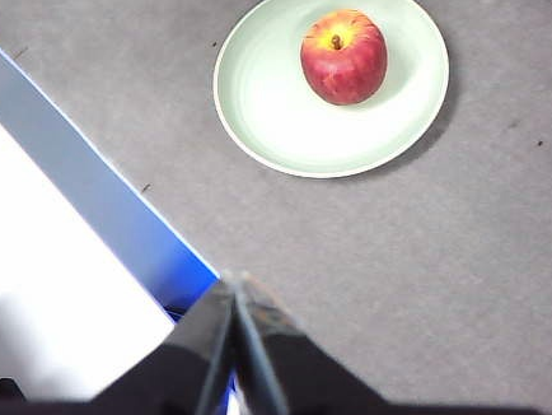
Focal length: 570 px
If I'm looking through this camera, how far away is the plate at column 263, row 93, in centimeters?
52.3 centimeters.

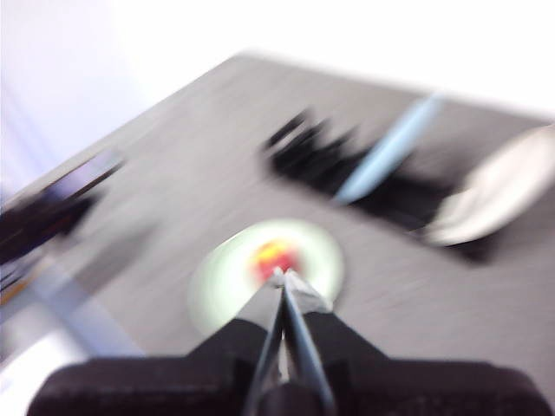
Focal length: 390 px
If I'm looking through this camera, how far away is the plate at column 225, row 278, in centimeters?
59.4 centimeters.

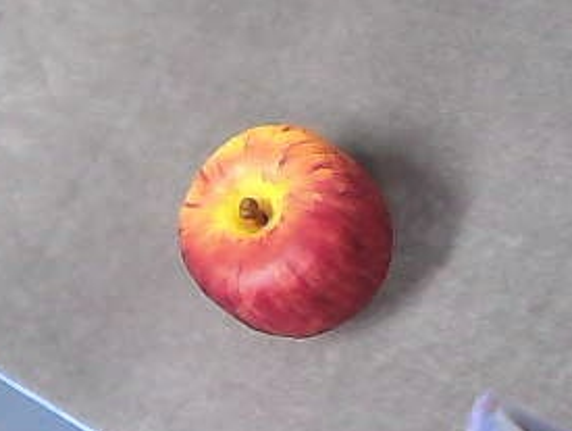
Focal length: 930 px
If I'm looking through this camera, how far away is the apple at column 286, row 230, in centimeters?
30.3 centimeters.

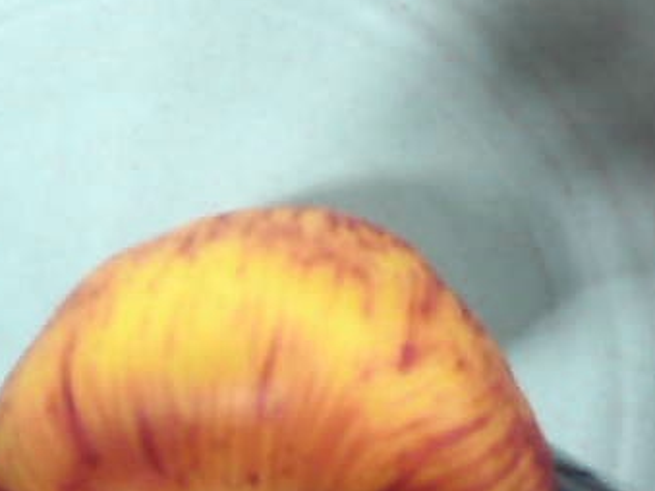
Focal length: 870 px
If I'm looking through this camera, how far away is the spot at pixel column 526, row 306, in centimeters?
15.0 centimeters.

